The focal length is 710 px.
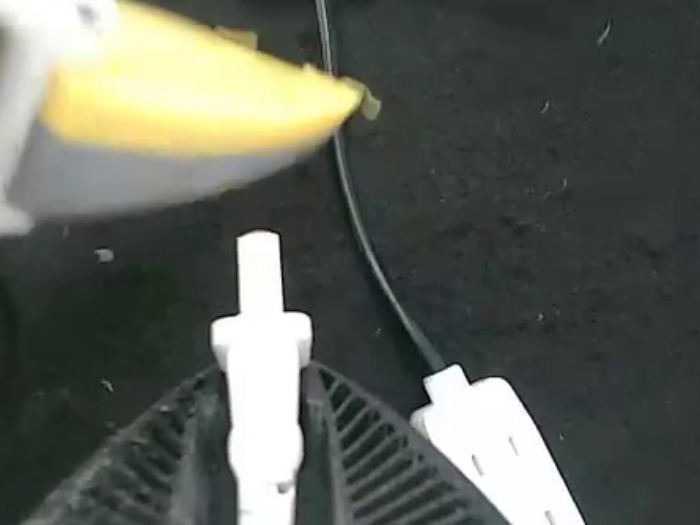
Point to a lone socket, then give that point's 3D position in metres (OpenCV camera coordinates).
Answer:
(502, 461), at (0.041, 0.054, 0.194)

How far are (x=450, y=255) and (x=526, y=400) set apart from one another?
50 millimetres

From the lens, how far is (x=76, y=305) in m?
0.198

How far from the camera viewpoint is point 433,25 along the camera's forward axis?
24.9 cm

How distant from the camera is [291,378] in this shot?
12.2cm

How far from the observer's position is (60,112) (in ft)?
0.303

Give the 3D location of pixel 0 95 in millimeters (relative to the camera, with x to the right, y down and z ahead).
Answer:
(-45, -21, 90)

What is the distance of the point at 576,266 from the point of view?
23.9cm

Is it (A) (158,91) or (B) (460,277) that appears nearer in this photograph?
(A) (158,91)

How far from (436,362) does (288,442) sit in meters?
0.110

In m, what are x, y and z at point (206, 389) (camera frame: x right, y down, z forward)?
(-0.025, 0.022, 0.121)

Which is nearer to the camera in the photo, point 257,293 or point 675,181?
point 257,293

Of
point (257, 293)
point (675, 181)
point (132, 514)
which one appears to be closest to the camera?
point (132, 514)

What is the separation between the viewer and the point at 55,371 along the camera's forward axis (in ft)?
0.630

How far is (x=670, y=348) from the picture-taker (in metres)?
0.239

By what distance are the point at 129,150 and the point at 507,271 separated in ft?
0.517

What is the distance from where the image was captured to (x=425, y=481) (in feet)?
0.326

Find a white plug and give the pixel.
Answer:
[260, 461]

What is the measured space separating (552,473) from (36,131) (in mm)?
158
